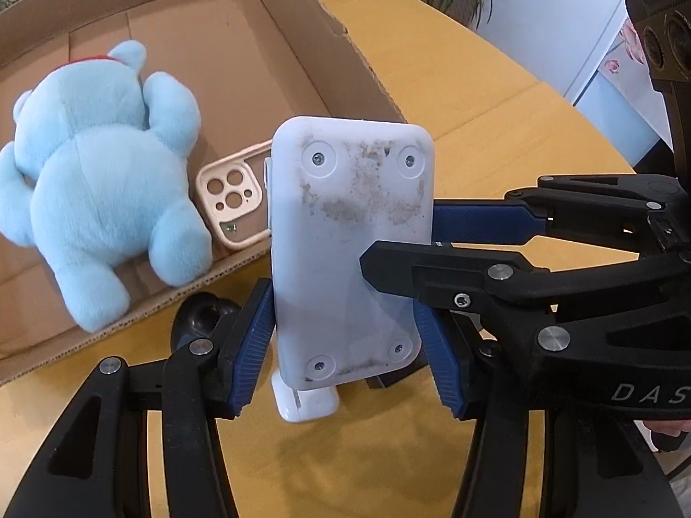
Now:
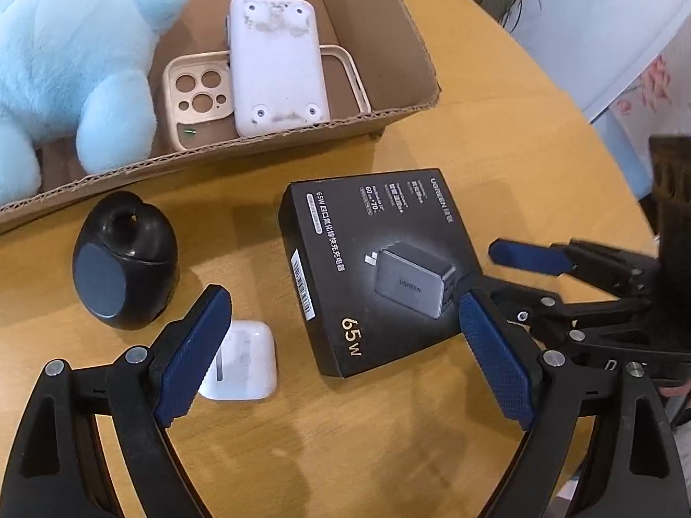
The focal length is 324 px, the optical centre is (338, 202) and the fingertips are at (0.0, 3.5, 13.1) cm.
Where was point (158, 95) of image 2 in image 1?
[200, 207]
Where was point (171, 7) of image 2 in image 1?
[190, 134]
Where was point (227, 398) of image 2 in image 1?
[305, 419]
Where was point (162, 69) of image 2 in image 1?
[194, 182]
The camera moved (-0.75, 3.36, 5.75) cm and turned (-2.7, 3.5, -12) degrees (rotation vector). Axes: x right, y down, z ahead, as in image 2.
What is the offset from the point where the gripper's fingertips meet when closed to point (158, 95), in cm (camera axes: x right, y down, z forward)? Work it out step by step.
Match in image 1: (200, 207)
Lens distortion: too large to triangulate
Depth ≈ 18.6 cm
Right of the camera ≈ -12.2 cm
Down from the camera ≈ -7.3 cm
From the fingertips = (right, down, depth) - fingertips = (-12.2, -7.3, 18.6) - (0.0, 3.5, 13.1) = (-12.2, -10.8, 5.5) cm
Is that point where the fingertips would close? no
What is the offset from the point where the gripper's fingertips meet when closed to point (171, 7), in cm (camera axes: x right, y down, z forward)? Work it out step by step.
Match in image 1: (190, 134)
Lens distortion: too large to triangulate
Depth ≈ 14.9 cm
Right of the camera ≈ -10.1 cm
Down from the camera ≈ -11.7 cm
From the fingertips = (right, down, depth) - fingertips = (-10.1, -11.7, 14.9) - (0.0, 3.5, 13.1) = (-10.1, -15.2, 1.8) cm
Is that point where the fingertips would close? no
